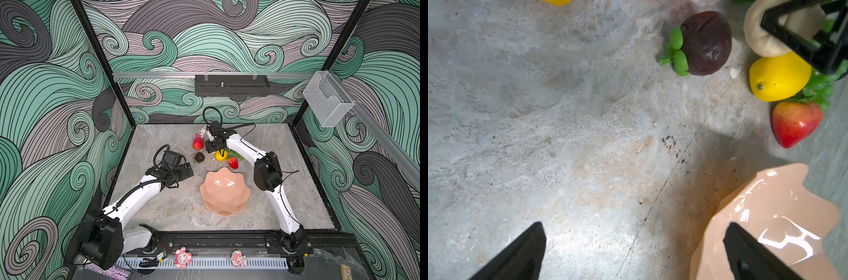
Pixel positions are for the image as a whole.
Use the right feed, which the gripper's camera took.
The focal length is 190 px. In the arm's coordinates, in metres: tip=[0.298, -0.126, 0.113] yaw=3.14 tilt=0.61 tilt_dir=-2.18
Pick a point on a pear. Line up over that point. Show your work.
Pear: pixel (758, 18)
Going straight down, the gripper lands at: (593, 179)
Error right in the image ≈ 0.159 m
Error up in the image ≈ 0.153 m
Image right, in the arm's axes = (cos(yaw), sin(yaw)) = (cos(3.14), sin(3.14)) = (-1.000, 0.002)
Image up, in the arm's axes = (-sin(yaw), cos(yaw)) = (-0.002, -1.000)
Move = error right × image right + error up × image up = 0.159 × (-1.000, 0.002) + 0.153 × (-0.002, -1.000) = (-0.159, -0.153) m
Target = tip + move = (0.298, -0.126) + (-0.159, -0.153) = (0.139, -0.279) m
Distance to move = √((-0.159)² + (-0.153)²) = 0.221 m
Already lined up (within 0.02 m)? 0.221 ≥ 0.02, so no
